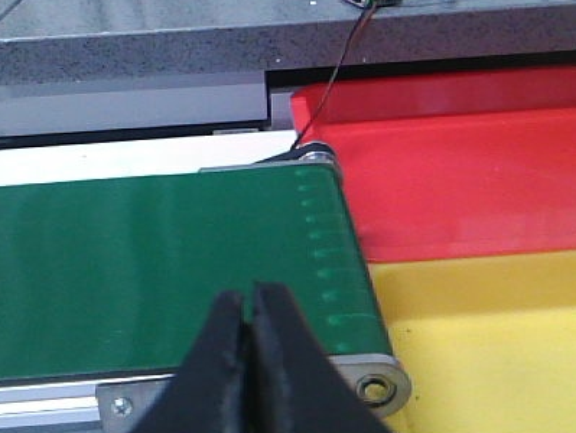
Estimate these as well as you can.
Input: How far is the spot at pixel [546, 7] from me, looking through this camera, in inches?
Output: Looks like 21.5 inches.
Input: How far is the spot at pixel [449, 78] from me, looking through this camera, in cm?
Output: It's about 58.3 centimetres away.
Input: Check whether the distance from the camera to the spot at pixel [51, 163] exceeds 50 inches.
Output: no
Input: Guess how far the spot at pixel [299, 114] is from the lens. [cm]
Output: About 55.7 centimetres from the camera.
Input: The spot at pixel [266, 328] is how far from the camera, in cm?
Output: Close to 9.8 centimetres.
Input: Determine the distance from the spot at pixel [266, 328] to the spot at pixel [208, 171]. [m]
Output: The distance is about 0.299 metres.
